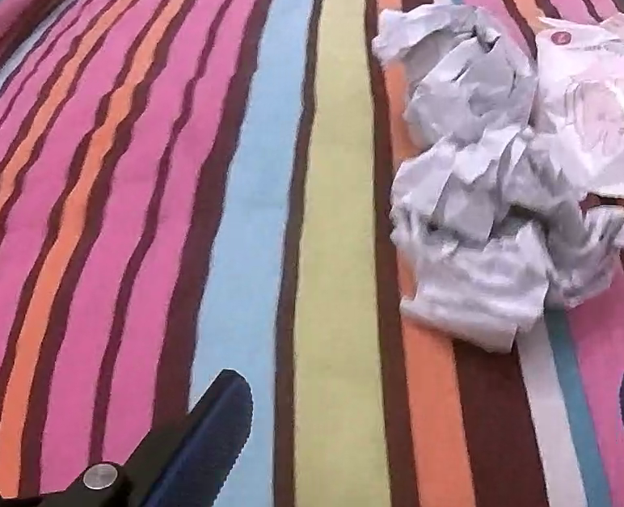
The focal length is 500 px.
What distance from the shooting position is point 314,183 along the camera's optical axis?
0.22m

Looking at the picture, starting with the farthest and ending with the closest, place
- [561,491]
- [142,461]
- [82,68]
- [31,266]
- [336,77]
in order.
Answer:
[82,68] > [336,77] > [31,266] > [561,491] > [142,461]

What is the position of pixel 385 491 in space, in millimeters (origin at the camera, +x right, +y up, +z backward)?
(19, -73, -139)

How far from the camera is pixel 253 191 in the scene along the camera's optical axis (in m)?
0.22

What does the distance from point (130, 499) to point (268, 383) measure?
0.10 m

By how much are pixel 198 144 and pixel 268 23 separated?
121 mm

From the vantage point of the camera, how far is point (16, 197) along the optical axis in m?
0.25

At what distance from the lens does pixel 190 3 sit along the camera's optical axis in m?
0.35

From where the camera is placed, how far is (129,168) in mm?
246

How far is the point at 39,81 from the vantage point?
13.05 inches

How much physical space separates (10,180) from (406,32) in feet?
0.80

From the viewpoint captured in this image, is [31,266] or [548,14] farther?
[548,14]

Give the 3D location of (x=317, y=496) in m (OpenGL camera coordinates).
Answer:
(-0.002, -0.075, -0.142)

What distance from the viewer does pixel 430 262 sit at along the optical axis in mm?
150

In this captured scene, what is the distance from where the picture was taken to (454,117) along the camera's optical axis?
0.582 ft

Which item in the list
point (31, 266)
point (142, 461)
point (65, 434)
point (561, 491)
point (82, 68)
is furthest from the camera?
point (82, 68)

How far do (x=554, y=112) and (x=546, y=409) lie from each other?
0.12m

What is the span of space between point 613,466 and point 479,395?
0.168 feet

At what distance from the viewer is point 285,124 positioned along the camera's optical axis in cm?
24.4

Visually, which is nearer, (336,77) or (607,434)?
(607,434)

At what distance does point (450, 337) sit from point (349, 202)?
0.07 metres

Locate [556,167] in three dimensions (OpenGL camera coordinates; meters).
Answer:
(0.076, 0.028, -0.142)

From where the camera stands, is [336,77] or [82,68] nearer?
[336,77]
